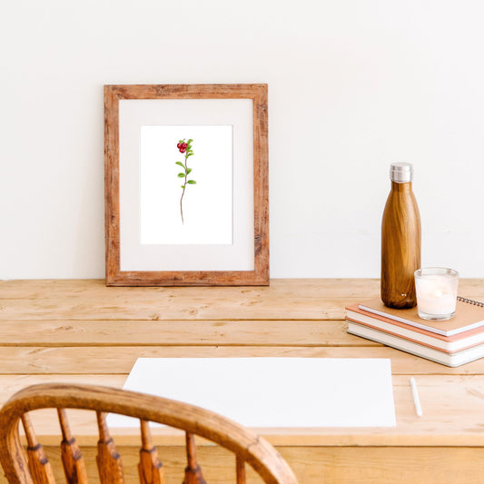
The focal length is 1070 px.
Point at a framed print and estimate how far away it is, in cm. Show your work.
Location: (186, 184)
Opposite edges: (184, 84), (188, 284)
Apparent size = √((188 − 184)² + (284 − 84)²) = 200 px
True size ≈ 41.2 cm
Distance = focal length × true size / apparent size = 1070 × 41.2 / 200 = 220.4 cm
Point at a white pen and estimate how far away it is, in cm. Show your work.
Location: (416, 397)
Opposite edges: (411, 377), (419, 416)
Apparent size = √((419 − 411)² + (416 − 377)²) = 40 px
True size ≈ 6.0 cm
Distance = focal length × true size / apparent size = 1070 × 6.0 / 40 = 160.5 cm
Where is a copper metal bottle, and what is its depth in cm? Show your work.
Location: (400, 241)
Opposite edges: (399, 308), (402, 162)
Apparent size = √((402 − 399)² + (308 − 162)²) = 146 px
True size ≈ 25.5 cm
Distance = focal length × true size / apparent size = 1070 × 25.5 / 146 = 186.9 cm
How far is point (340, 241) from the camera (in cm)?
226.7
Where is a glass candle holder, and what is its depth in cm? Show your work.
Location: (436, 292)
Opposite edges: (436, 267), (436, 320)
Apparent size = 320 − 267 = 53 px
True size ≈ 8.9 cm
Distance = focal length × true size / apparent size = 1070 × 8.9 / 53 = 179.7 cm
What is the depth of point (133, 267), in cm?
222.2
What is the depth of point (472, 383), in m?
1.69
